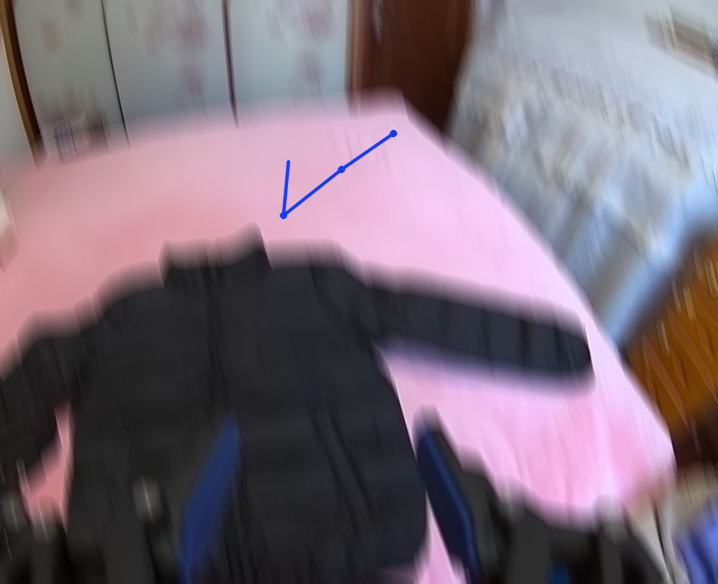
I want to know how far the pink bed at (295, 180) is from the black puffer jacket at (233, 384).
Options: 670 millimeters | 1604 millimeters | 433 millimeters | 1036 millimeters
670 millimeters
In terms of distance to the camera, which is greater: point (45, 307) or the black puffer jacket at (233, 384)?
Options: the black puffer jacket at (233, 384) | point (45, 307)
point (45, 307)
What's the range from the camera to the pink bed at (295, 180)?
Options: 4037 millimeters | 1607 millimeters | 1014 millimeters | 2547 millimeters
1014 millimeters
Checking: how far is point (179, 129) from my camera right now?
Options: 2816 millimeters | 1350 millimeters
1350 millimeters
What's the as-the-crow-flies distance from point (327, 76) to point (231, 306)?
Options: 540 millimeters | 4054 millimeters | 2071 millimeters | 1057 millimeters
2071 millimeters
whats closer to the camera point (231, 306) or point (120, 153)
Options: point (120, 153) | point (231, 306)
point (231, 306)
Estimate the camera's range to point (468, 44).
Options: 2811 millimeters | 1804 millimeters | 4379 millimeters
2811 millimeters
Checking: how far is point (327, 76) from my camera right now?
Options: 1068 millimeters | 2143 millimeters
2143 millimeters
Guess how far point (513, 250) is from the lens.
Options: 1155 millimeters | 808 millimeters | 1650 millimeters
808 millimeters
